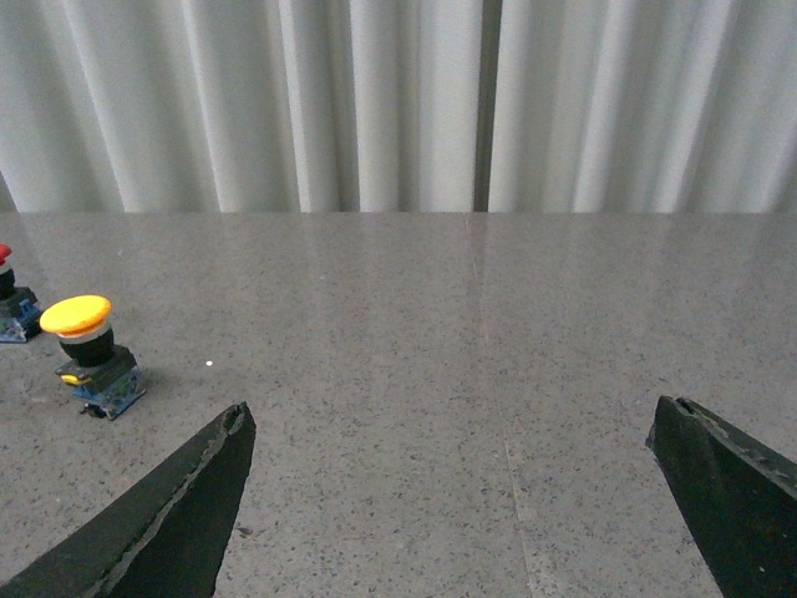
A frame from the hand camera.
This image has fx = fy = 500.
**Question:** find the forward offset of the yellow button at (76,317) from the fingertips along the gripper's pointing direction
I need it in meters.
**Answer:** The forward offset of the yellow button at (76,317) from the gripper's fingertips along the gripper's pointing direction is 0.174 meters.

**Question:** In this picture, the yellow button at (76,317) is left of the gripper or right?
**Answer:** The yellow button at (76,317) is positioned to the gripper's left.

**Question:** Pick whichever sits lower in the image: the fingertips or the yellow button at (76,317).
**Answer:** The fingertips are lower in the image.

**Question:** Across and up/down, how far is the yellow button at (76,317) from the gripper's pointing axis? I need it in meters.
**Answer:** The in-plane displacement from the gripper axis to the yellow button at (76,317) amounts to 0.201 meters left and 0.084 meters down.

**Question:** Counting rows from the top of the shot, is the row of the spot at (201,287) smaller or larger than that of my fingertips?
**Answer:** The row number is smaller for the spot at (201,287).

